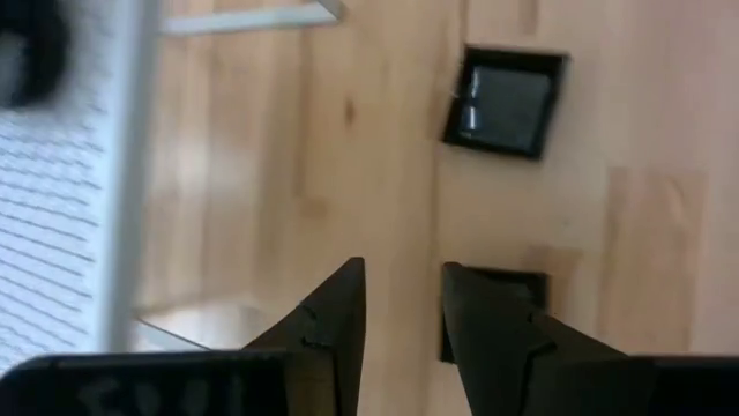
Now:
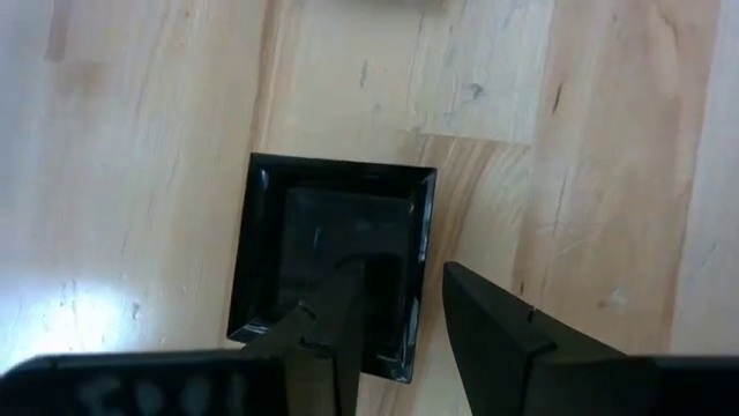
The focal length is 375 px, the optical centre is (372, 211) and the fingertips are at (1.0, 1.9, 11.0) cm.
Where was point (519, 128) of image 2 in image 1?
[593, 243]
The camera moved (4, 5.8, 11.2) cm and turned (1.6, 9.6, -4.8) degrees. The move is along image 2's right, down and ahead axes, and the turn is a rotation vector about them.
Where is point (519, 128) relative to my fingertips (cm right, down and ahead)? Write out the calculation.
In image 1: (593, 243)
Lens distortion: small
Without the rotation = (593, 243) rotated by (-1.6, -9.6, 4.8) degrees = (512, 265)
Disparity in y = 265 - 128 = 137 px
Pixels from centre = 265 - 211 = 54 px
Depth = (focal length · move down - pixels from centre · move ahead) / disparity = (375 · 5.8 - 54 · 11.2) / 137 = (2175 - 604.8) / 137 = 1570.2 / 137 = 11.5 cm
Right of the camera = (x - centre x) · depth / focal length = (519 - 372) · 11.5 / 375 = 4.5 cm
Down from the camera = (y - centre y) · depth / focal length = (128 - 211) · 11.5 / 375 = -2.5 cm
Offset = (right, down, depth) - fingertips = (4.5, -2.5, 11.5) - (1.0, 1.9, 11.0) = (3.5, -4.4, 0.5) cm
Would the fingertips close on that exact spot? no
